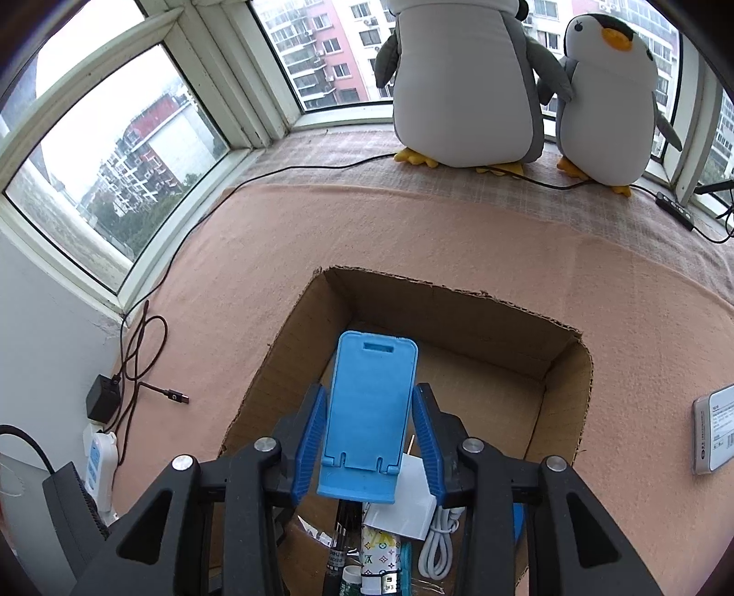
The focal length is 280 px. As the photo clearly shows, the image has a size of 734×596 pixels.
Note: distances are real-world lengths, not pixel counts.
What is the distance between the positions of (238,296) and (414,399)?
23.6 cm

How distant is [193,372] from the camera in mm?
253

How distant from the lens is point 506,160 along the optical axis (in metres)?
0.250

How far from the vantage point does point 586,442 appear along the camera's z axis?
0.452ft

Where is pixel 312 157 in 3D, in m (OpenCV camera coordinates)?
(-0.088, -0.251, 0.386)

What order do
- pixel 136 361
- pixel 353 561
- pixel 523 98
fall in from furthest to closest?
pixel 136 361 → pixel 523 98 → pixel 353 561

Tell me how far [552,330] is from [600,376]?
90mm

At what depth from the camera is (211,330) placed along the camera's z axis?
0.271 m

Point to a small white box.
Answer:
(715, 431)

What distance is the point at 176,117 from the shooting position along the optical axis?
32.0 centimetres

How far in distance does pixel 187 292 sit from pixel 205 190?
0.223 meters

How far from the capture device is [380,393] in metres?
0.121

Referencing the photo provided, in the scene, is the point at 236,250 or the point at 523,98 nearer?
the point at 523,98

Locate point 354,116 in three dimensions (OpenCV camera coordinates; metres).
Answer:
(-0.023, -0.341, 0.393)

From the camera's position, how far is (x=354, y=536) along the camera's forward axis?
14.2 centimetres

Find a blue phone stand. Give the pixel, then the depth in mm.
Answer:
(371,404), 120 mm

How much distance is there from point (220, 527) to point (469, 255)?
11.53 inches

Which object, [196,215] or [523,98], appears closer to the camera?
[523,98]

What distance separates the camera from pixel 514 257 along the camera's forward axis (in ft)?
0.711
